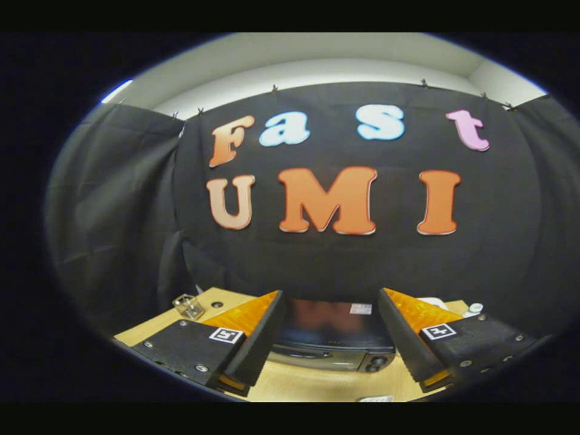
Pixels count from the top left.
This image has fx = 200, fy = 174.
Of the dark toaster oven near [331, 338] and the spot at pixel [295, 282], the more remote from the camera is the spot at pixel [295, 282].
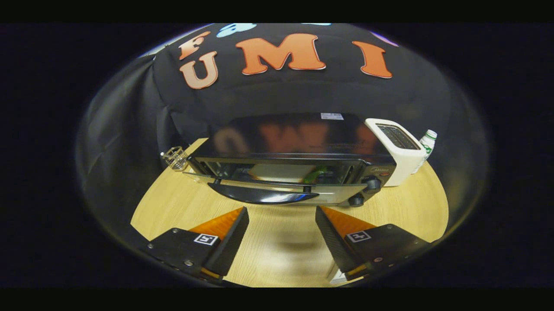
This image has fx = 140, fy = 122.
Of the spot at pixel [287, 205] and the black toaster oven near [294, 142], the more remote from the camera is the spot at pixel [287, 205].
